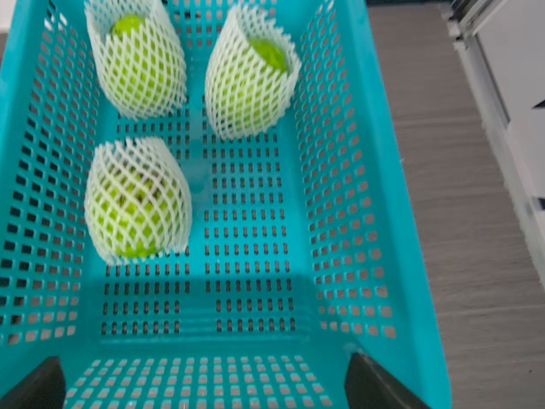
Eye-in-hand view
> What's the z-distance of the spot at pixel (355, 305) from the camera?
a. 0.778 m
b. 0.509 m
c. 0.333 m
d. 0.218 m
d. 0.218 m
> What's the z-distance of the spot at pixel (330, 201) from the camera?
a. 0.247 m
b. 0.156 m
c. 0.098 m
a. 0.247 m
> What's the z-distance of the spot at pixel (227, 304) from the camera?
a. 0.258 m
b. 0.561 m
a. 0.258 m
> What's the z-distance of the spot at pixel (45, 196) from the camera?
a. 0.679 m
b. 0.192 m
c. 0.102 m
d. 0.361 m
b. 0.192 m
